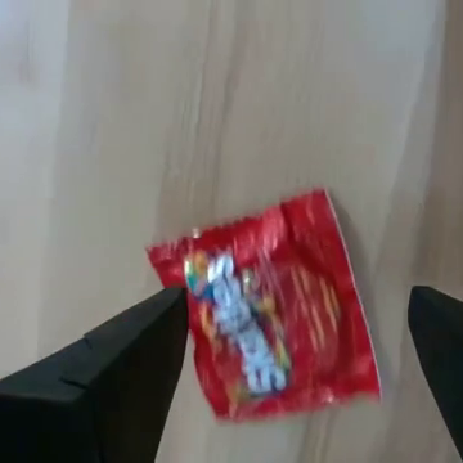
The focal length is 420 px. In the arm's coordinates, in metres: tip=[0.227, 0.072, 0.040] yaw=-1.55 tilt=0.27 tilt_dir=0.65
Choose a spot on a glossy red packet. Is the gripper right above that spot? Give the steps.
Glossy red packet: at (270, 302)
Going straight down, the gripper lands at: (314, 271)
Error right in the image ≈ -0.016 m
Error up in the image ≈ -0.013 m
Image right, in the arm's axes = (cos(yaw), sin(yaw)) = (cos(-1.55), sin(-1.55)) = (0.021, -1.000)
Image up, in the arm's axes = (-sin(yaw), cos(yaw)) = (1.000, 0.021)
Move = error right · image right + error up · image up = -0.016 · (0.021, -1.000) + (-0.013) · (1.000, 0.021) = (-0.013, 0.016) m
Target = tip + move = (0.227, 0.072) + (-0.013, 0.016) = (0.214, 0.088) m
Distance to move = √((-0.013)² + 0.016²) = 0.021 m
Lined up (within 0.02 m)? 0.021 ≥ 0.02, so no
